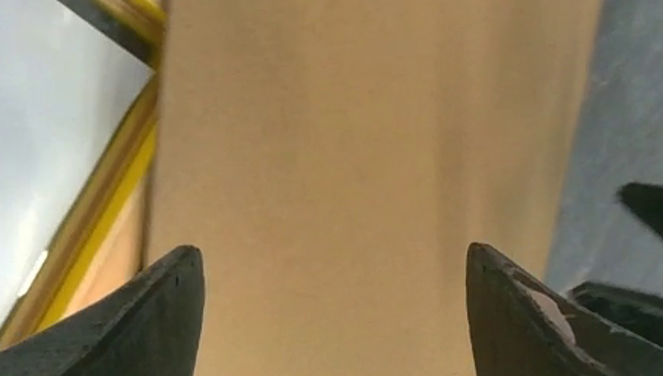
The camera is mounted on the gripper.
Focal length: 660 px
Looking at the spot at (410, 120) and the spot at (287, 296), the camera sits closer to the spot at (287, 296).
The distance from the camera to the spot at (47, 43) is 173 millimeters.
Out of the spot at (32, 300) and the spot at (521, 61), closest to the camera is the spot at (32, 300).
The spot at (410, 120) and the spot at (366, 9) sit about 53 millimeters from each other.
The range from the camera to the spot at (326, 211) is 241 millimeters.
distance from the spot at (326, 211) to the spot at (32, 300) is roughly 103 millimeters
